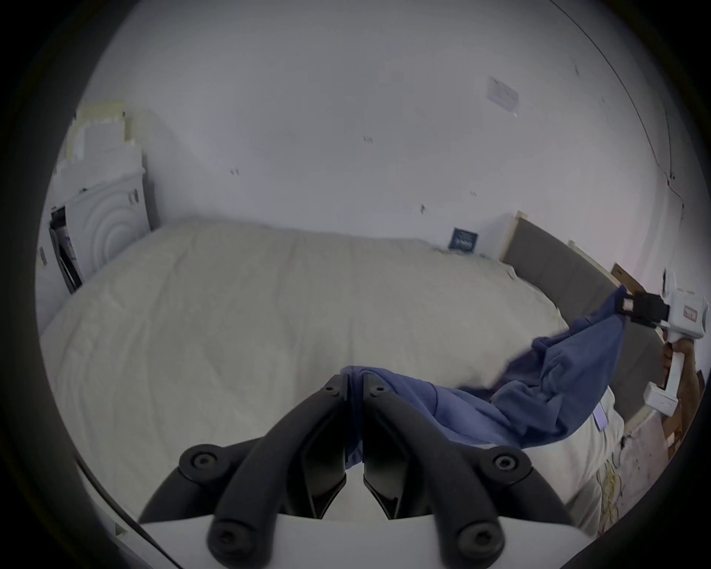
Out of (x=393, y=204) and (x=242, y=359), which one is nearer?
(x=242, y=359)

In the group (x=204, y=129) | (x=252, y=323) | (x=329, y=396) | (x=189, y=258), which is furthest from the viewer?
(x=204, y=129)

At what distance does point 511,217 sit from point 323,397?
4.690 ft

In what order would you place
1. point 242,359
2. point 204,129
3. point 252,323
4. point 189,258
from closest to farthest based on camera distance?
point 242,359, point 252,323, point 189,258, point 204,129

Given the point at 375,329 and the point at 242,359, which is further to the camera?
the point at 375,329

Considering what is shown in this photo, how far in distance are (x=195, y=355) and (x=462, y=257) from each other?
113.9cm

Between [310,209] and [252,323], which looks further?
[310,209]

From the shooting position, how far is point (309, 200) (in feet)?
3.147

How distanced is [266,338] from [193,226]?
0.857 m

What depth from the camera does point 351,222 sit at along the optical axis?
1036 mm

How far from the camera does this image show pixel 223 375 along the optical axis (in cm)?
32.0

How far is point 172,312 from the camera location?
0.394 meters

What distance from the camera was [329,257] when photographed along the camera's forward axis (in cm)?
75.6

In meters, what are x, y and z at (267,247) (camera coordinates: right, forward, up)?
(-0.342, 0.754, 0.145)

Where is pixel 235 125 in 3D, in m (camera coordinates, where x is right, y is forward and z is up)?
(-0.579, 0.706, 0.767)

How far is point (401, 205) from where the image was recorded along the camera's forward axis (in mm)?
998

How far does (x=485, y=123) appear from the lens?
28.76 inches

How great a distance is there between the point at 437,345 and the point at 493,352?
174mm

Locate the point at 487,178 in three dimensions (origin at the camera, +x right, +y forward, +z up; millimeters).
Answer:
(717, 906, 582)

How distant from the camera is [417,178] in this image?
92.2 cm

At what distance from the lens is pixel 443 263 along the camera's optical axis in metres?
0.889

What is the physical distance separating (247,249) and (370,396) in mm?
778

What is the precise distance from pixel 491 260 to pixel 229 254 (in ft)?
4.208
